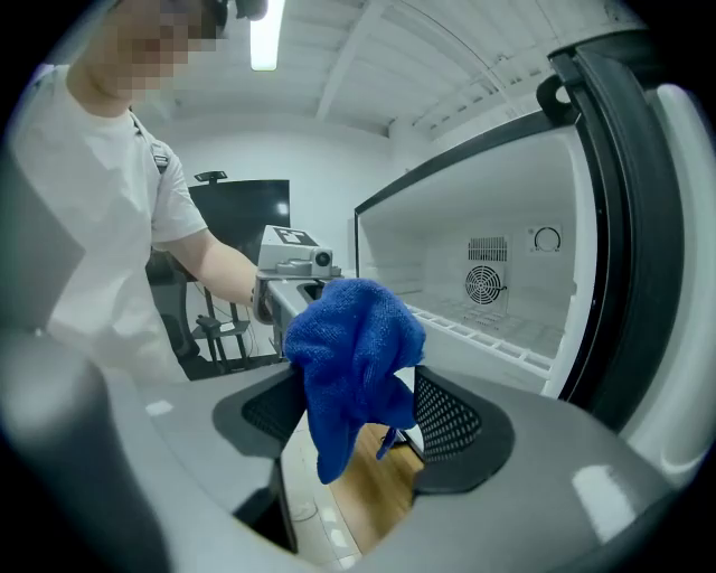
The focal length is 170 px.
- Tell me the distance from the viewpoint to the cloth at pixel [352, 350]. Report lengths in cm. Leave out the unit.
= 7.9
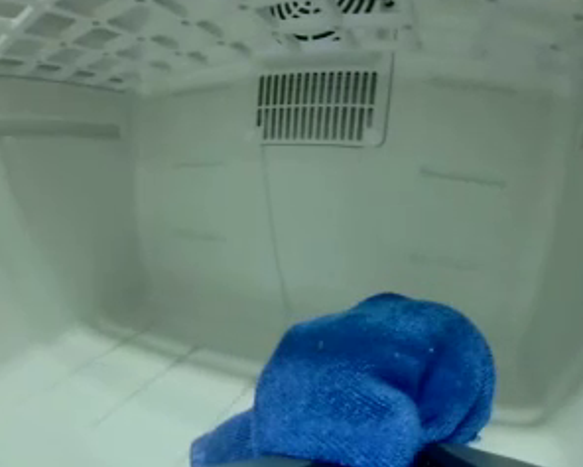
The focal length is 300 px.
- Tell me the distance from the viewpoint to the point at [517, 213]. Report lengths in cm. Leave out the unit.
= 15.5
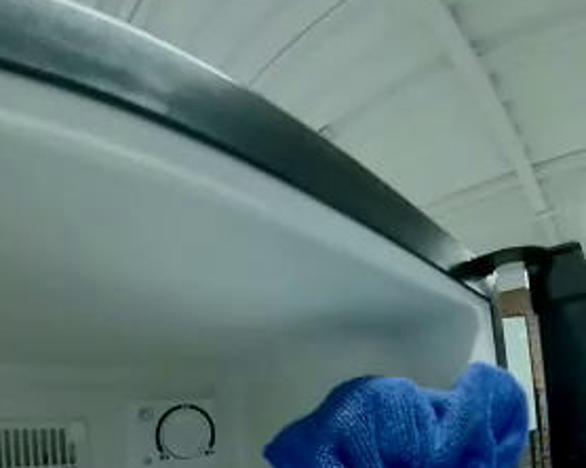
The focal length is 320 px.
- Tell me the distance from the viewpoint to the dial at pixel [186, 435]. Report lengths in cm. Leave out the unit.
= 21.0
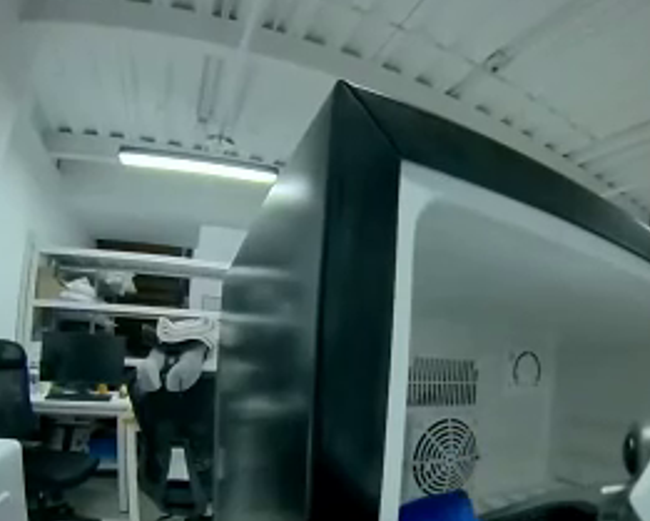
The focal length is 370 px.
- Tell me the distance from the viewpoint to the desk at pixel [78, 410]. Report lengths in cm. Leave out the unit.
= 217.8
